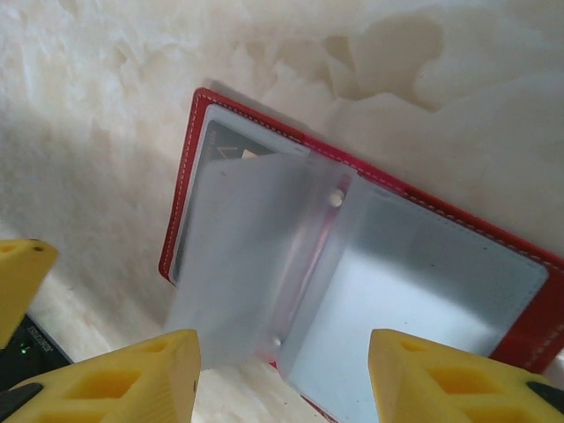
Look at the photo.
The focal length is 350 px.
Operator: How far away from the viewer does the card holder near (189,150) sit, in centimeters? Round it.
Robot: Close to 17 cm.
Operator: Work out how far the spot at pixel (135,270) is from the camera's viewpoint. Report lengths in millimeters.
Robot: Depth: 221 mm.
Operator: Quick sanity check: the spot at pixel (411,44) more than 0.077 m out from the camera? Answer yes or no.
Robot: Yes.
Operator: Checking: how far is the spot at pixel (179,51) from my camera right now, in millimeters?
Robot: It's roughly 163 mm from the lens.
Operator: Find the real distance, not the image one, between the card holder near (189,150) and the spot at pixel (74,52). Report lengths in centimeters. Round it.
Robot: They're about 12 cm apart.
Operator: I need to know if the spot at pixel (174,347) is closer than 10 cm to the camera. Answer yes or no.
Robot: Yes.
